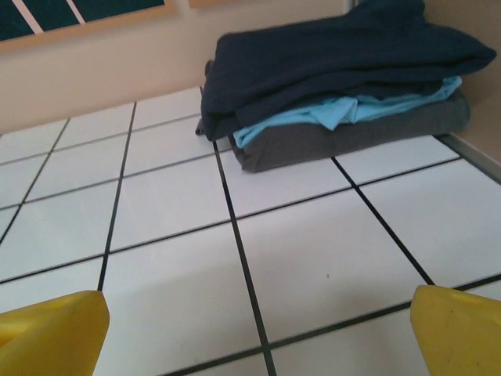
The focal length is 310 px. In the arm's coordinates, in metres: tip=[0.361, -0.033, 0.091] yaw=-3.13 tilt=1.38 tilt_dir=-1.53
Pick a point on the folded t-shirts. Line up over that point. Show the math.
Folded t-shirts: at (337, 70)
Going straight down, the gripper lands: below the image
Error right in the image ≈ 0.069 m
Error up in the image ≈ 0.205 m
Image right, in the arm's axes = (cos(yaw), sin(yaw)) = (cos(-3.13), sin(-3.13)) = (-1.000, -0.012)
Image up, in the arm's axes = (-sin(yaw), cos(yaw)) = (0.012, -1.000)
Move = error right * image right + error up * image up = 0.069 * (-1.000, -0.012) + 0.205 * (0.012, -1.000) = (-0.067, -0.206) m
Goal = tip + move = (0.361, -0.033) + (-0.067, -0.206) = (0.294, -0.239) m
Distance to move = sqrt((-0.067)^2 + (-0.206)^2) = 0.217 m
Already lined up (within 0.02 m)? 0.217 >= 0.02, so no
